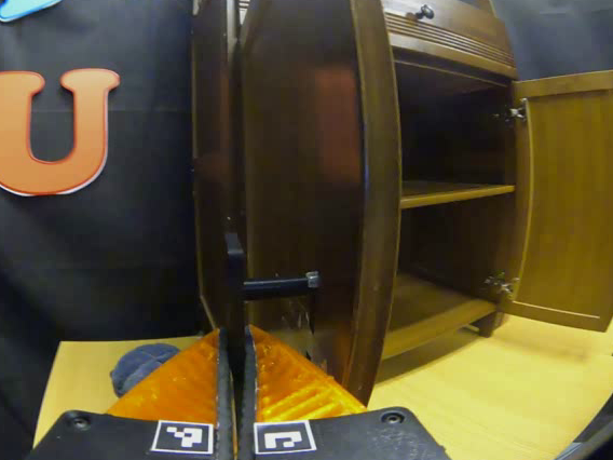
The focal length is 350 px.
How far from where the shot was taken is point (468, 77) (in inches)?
18.09

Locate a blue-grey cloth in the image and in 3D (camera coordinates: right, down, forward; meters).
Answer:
(138, 363), at (-0.149, 0.151, 0.279)

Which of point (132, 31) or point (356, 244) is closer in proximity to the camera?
point (356, 244)

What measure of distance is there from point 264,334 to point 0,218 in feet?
2.145

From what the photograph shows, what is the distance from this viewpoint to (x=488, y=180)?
2.018 ft

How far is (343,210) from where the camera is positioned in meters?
0.128

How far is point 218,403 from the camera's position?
3.47 inches

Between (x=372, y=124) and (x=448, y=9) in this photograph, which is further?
(x=448, y=9)

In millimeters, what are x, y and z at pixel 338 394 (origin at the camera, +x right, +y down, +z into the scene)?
(12, 58, 96)

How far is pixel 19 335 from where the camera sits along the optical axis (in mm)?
534

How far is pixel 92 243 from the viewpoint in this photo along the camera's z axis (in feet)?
1.942

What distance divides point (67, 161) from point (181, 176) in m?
0.240

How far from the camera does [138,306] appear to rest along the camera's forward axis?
0.672 meters

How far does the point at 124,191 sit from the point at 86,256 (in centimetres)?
17.3

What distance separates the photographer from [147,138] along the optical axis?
61.1cm

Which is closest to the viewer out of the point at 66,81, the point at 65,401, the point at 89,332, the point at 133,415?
the point at 133,415

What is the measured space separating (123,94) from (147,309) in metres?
0.525

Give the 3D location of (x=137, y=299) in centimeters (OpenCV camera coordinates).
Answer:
(-35.2, 18.3, 66.8)
